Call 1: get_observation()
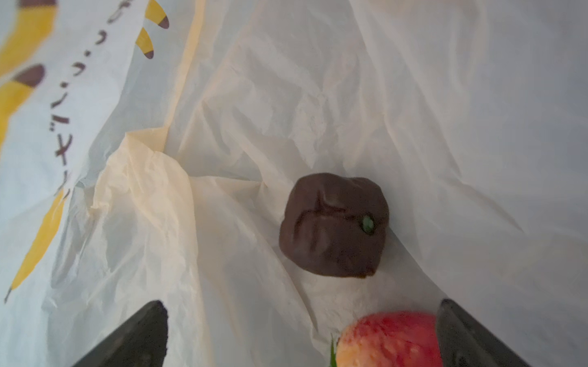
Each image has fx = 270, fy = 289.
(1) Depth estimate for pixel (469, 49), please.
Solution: 0.166 m
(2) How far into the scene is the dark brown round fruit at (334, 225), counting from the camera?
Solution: 0.143 m
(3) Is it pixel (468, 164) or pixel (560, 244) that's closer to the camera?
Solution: Pixel (560, 244)
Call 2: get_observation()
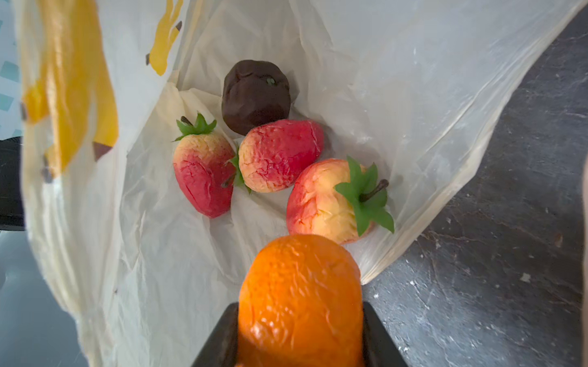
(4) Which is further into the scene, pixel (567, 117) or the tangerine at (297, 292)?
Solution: Pixel (567, 117)
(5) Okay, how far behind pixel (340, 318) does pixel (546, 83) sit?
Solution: 0.085 m
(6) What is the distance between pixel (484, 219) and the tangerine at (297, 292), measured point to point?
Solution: 0.146 m
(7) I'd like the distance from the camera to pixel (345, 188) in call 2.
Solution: 0.168 m
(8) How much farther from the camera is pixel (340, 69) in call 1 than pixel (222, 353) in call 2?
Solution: 0.139 m
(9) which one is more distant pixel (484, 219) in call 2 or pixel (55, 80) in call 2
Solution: Pixel (484, 219) in call 2
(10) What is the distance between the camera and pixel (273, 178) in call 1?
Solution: 0.212 m
